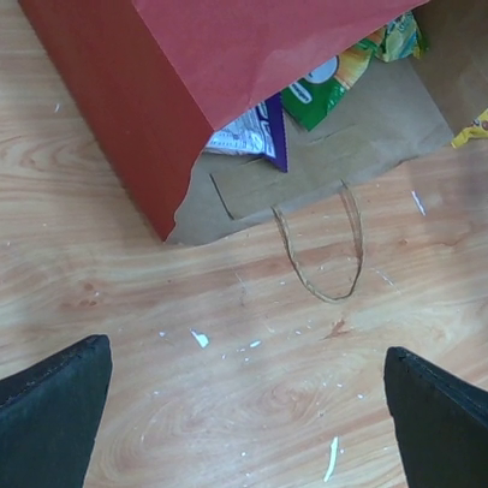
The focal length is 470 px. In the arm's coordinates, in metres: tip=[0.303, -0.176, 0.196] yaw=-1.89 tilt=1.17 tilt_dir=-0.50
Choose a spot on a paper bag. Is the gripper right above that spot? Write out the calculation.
Paper bag: at (159, 72)
Going straight down, the gripper lands at: (142, 385)
Offset right in the image ≈ -0.028 m, ignoring height (the point only appears right of the landing spot because of the viewpoint)
Offset up in the image ≈ 0.127 m
Image right, in the arm's axes = (cos(yaw), sin(yaw)) = (cos(-1.89), sin(-1.89)) = (-0.314, -0.949)
Image up, in the arm's axes = (-sin(yaw), cos(yaw)) = (0.949, -0.314)
Move = offset right · image right + offset up · image up = -0.028 · (-0.314, -0.949) + 0.127 · (0.949, -0.314) = (0.129, -0.013) m
New position = tip + move = (0.303, -0.176) + (0.129, -0.013) = (0.432, -0.189) m
Length of the move = √(0.129² + (-0.013)²) = 0.130 m
Lined up (within 0.02 m)? 0.130 ≥ 0.02, so no
